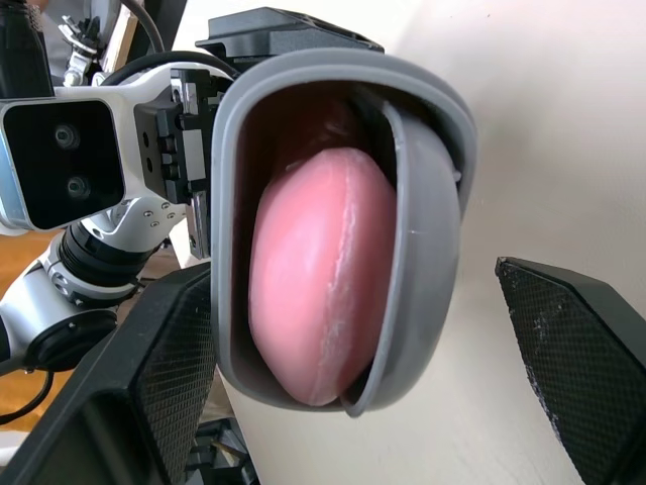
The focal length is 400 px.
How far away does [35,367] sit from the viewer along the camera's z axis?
0.30 metres

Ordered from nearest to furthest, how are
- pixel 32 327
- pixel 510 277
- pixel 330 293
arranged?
1. pixel 330 293
2. pixel 510 277
3. pixel 32 327

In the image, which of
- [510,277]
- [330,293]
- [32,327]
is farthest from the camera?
[32,327]

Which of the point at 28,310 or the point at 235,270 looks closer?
the point at 235,270

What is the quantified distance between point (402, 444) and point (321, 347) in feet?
0.42

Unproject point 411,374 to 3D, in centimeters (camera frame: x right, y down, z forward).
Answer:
(1.4, 2.2, 6.6)

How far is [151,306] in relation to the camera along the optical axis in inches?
2.61

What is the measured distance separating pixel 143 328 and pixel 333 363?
30mm

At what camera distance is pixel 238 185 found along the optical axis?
2.68 inches

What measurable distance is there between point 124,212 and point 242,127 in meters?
0.21

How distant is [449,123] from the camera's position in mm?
70

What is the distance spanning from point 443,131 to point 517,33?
13.4 centimetres

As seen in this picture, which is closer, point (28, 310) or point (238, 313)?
point (238, 313)

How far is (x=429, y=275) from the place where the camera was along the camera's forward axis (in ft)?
0.20

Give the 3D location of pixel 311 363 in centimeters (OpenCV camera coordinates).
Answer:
(-0.2, 1.9, 6.2)

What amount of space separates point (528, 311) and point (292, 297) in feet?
0.18

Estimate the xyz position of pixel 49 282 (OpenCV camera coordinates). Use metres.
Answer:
(-0.206, 0.029, 0.292)

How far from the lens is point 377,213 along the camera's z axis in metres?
0.06

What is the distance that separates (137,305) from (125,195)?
0.11 metres

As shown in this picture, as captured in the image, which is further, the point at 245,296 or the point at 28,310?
the point at 28,310

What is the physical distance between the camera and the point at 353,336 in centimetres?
6.1

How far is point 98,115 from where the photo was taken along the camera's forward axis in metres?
0.14

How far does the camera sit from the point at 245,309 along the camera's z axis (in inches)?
2.94
